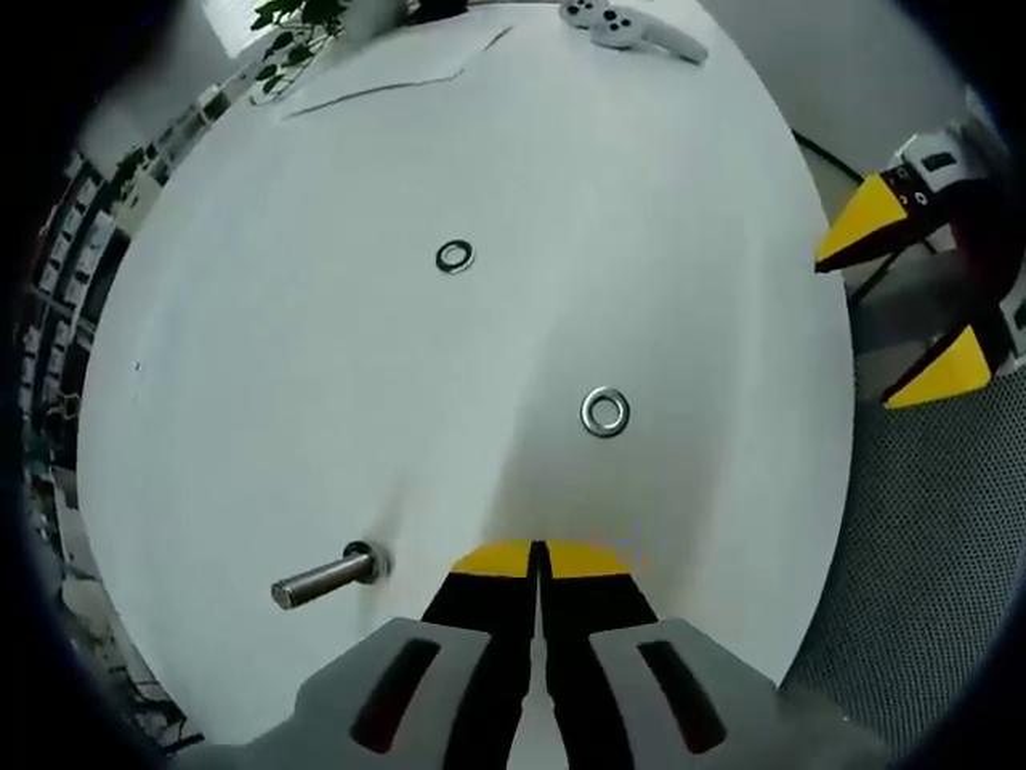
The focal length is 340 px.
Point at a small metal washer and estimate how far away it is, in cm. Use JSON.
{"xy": [603, 393], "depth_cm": 13.5}
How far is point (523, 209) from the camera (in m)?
0.158
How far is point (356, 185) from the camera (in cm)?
17.5
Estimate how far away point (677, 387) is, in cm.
13.3
